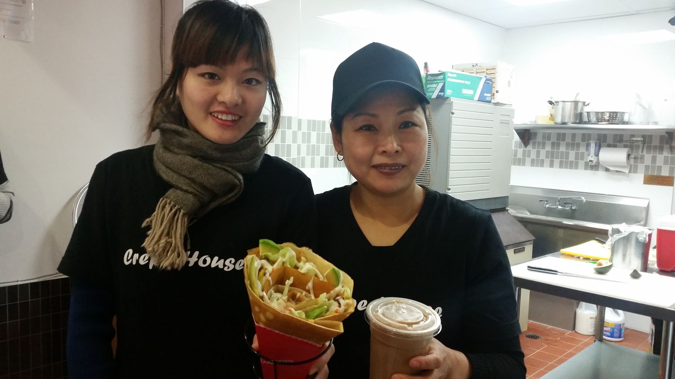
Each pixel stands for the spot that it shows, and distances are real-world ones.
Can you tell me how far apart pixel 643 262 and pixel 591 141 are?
2506mm

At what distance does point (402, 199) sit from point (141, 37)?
1.93 meters

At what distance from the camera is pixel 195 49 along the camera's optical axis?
1.07 m

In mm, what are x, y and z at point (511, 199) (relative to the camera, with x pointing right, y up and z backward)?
(1924, -108, -5117)

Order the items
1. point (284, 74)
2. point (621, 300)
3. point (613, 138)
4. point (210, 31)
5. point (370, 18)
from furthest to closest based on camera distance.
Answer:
point (613, 138), point (370, 18), point (284, 74), point (621, 300), point (210, 31)

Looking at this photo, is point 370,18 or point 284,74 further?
point 370,18

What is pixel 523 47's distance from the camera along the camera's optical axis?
5125 millimetres

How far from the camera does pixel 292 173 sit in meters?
1.20

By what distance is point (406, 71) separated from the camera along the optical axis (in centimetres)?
112

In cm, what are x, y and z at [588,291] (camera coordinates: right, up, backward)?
(106, -43, -195)

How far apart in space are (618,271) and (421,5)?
276 centimetres

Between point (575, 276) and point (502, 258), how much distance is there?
1.29m

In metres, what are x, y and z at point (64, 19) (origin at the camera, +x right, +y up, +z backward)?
(-1.28, 0.80, -2.17)

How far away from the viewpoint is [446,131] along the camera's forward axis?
11.7 feet

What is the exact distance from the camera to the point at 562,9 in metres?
4.28

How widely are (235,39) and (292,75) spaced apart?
1.97 m

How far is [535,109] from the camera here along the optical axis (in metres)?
4.85

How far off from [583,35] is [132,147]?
4.39 metres

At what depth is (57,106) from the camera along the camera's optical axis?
85.7 inches

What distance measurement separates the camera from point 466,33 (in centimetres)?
463

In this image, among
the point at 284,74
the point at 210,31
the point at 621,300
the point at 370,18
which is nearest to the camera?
the point at 210,31

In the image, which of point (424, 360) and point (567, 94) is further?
point (567, 94)

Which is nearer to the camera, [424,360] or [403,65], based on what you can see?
[424,360]
